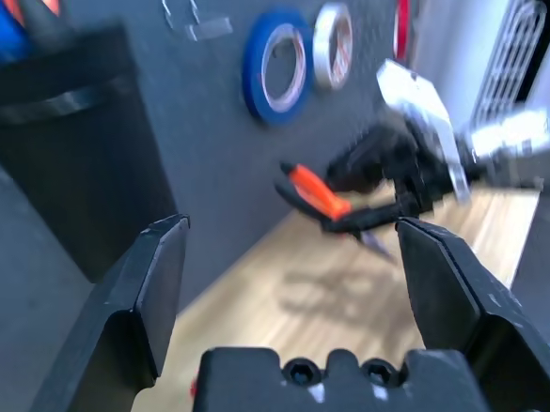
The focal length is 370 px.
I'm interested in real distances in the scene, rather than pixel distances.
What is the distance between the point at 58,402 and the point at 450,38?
39.49 inches

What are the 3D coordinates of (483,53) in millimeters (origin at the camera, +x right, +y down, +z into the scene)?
(461, -337, 826)

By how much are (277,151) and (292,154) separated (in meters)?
0.038

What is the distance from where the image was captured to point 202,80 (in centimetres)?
32.6

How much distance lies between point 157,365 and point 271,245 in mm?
416

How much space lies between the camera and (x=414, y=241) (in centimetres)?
11.2

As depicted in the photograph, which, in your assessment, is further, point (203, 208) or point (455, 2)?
point (455, 2)

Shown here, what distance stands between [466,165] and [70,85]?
10.83 inches

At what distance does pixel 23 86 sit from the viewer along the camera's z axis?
131 millimetres

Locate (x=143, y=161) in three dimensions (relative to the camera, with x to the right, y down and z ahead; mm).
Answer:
(-63, -21, 174)

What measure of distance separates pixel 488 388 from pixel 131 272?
0.277ft

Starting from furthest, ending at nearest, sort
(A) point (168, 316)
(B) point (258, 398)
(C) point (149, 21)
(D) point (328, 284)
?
(D) point (328, 284)
(C) point (149, 21)
(A) point (168, 316)
(B) point (258, 398)

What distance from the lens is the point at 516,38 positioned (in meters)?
0.823

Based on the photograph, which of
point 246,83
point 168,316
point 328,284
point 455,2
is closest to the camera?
point 168,316

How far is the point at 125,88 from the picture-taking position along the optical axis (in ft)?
0.513

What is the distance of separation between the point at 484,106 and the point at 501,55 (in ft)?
0.369

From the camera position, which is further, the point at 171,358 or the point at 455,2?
the point at 455,2

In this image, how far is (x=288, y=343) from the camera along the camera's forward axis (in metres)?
0.389

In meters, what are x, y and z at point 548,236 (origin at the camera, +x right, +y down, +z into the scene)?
(1.014, 0.116, 1.383)

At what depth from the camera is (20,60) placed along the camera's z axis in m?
0.127

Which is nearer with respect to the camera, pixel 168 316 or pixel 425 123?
pixel 168 316

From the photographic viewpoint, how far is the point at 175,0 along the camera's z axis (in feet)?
0.910

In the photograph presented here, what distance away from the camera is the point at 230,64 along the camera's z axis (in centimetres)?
34.7
